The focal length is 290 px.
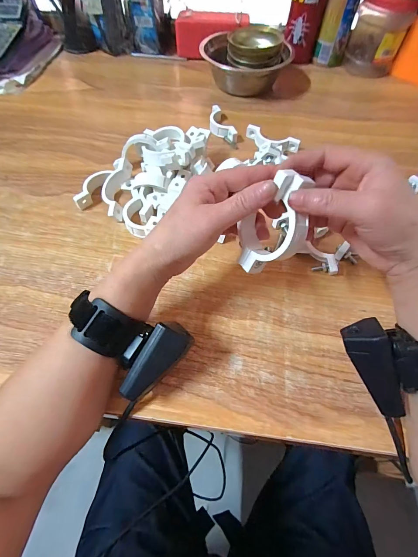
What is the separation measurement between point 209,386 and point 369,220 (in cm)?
19.5

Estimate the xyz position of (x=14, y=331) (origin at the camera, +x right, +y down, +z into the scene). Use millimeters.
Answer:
(-203, 56, 304)

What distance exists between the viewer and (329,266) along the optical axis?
0.33 meters

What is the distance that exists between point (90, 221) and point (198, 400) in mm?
264

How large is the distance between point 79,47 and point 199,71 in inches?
11.09

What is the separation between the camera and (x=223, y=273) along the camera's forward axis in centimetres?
34.3

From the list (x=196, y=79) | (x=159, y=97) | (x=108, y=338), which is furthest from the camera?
(x=196, y=79)

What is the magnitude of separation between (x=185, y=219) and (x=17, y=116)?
50.8 cm

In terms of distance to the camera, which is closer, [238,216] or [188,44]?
[238,216]

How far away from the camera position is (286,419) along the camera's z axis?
261 mm

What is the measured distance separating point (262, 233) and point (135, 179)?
0.752 ft

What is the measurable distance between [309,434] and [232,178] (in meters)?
0.23

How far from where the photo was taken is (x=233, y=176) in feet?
0.78

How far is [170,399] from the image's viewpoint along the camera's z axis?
271 millimetres

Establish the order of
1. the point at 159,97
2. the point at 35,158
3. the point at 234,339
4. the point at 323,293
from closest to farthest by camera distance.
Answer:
1. the point at 234,339
2. the point at 323,293
3. the point at 35,158
4. the point at 159,97

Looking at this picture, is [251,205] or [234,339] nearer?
[251,205]

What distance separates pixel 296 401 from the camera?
0.27 m

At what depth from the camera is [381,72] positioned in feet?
2.01

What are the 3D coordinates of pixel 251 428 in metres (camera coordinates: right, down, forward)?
(0.038, 0.133, 0.259)

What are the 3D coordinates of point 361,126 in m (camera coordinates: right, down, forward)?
(0.265, -0.263, 0.506)

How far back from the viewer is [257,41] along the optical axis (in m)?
0.55

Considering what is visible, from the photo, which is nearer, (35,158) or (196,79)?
(35,158)

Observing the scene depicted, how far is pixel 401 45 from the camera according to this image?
582 millimetres
